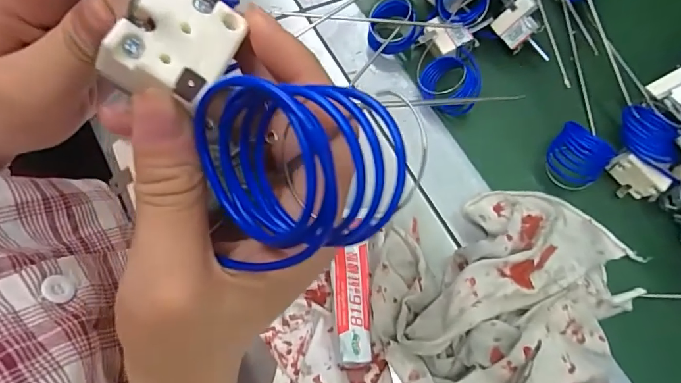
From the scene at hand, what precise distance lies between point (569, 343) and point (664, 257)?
0.13 m

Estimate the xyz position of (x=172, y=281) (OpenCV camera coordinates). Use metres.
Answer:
(-0.046, 0.025, 0.121)

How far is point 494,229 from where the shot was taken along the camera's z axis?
33.0 centimetres

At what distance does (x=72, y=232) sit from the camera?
226mm

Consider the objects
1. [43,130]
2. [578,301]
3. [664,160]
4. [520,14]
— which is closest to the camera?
[43,130]

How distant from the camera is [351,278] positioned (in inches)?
12.54

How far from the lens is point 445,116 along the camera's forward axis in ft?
1.28

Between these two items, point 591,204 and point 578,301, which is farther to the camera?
point 591,204

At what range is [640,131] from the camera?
0.34 m

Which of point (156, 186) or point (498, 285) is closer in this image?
point (156, 186)

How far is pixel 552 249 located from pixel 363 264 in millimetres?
138

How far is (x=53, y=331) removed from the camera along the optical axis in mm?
170

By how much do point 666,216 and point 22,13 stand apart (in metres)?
0.42

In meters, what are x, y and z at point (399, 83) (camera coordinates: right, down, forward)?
(0.054, -0.098, 0.406)

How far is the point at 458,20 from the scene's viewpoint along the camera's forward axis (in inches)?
15.41

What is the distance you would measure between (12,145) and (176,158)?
109 mm

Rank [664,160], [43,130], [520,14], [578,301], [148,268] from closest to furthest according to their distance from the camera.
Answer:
[148,268], [43,130], [578,301], [664,160], [520,14]

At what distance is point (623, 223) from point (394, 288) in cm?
20.2

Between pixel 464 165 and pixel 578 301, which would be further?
pixel 464 165

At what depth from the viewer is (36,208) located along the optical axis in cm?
21.3

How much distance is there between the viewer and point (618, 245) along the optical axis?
1.133 ft

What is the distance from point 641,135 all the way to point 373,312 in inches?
9.69

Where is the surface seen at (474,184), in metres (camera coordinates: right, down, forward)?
(0.110, -0.006, 0.367)
